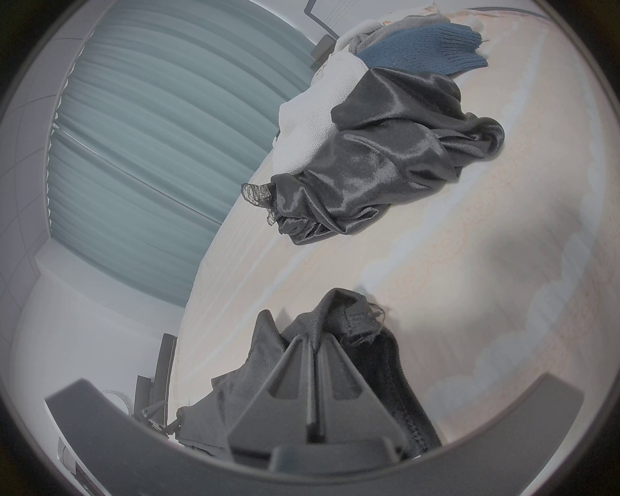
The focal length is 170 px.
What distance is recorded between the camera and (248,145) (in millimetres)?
1156

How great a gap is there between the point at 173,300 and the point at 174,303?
5.1 centimetres

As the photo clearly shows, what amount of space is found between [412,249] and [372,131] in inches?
3.20

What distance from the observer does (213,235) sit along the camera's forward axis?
4.993 feet

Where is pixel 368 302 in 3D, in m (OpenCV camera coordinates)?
(0.036, 0.033, 0.096)

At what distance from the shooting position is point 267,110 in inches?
40.96

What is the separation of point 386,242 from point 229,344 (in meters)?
0.260

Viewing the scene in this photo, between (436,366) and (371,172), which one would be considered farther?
(371,172)

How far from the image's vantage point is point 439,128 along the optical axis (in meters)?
0.071

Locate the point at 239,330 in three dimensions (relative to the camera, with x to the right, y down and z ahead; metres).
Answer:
(-0.099, 0.117, 0.213)

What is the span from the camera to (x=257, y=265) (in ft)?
0.848

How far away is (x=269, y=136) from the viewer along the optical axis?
3.824 feet

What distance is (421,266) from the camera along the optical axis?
82 millimetres

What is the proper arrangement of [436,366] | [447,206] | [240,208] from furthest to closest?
1. [240,208]
2. [447,206]
3. [436,366]

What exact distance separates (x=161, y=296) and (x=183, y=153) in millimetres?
1910

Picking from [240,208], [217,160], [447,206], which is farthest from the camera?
[217,160]

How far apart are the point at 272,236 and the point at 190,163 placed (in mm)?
1384

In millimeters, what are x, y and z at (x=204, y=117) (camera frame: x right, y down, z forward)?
(-778, -969, 915)

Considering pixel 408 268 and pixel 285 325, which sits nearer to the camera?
pixel 408 268

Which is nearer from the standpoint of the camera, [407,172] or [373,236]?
[407,172]

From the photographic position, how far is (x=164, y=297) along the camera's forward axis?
70.52 inches

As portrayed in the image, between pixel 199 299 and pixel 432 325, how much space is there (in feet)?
2.612

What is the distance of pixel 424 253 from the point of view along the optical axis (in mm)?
84
